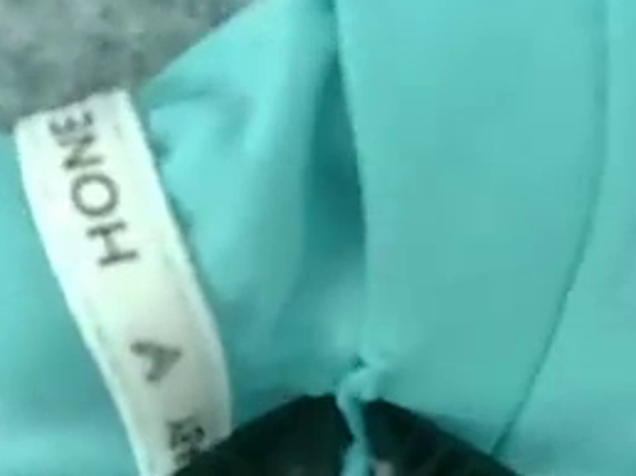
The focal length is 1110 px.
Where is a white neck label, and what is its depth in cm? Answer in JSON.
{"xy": [129, 282], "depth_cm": 9.8}
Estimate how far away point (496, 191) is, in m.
0.101
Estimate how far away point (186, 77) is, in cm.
10.0
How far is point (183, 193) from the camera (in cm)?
9.7
